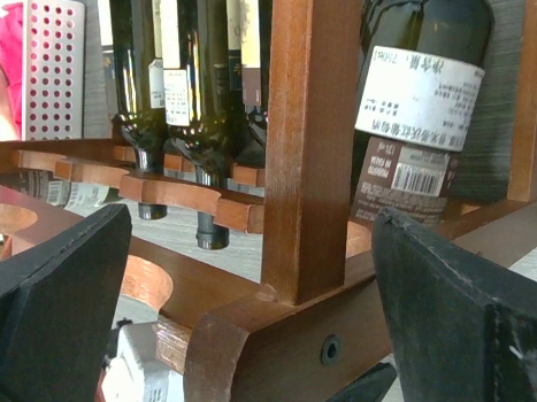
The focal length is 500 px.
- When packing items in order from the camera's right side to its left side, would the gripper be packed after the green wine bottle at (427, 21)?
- yes
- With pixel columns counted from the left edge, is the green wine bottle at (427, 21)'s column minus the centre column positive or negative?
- positive
